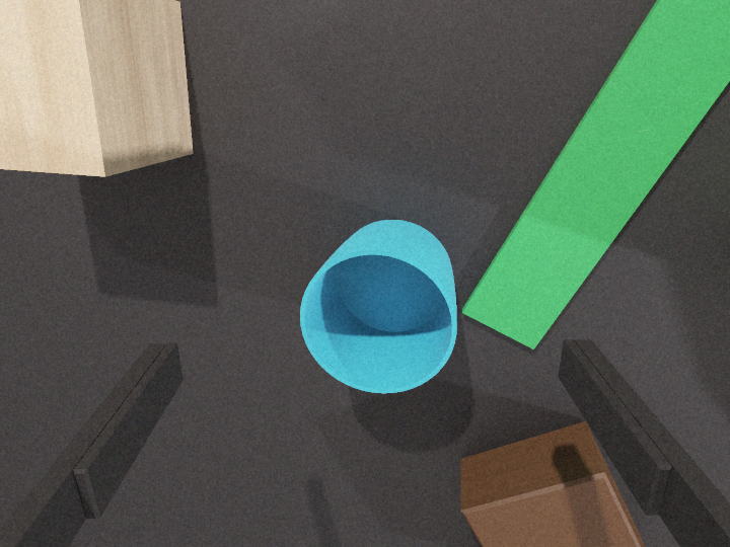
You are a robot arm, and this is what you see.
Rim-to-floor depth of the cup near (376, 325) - 4 cm
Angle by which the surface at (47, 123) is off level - 0 deg
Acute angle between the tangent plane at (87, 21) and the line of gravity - 1 deg
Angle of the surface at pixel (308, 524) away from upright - 90 deg
